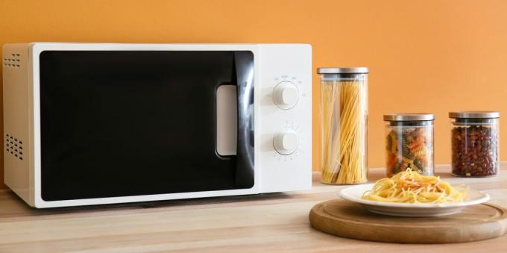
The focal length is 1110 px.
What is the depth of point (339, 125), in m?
2.122
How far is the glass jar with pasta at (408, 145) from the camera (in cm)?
214.2
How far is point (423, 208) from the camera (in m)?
1.689
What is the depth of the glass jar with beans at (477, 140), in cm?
220.4
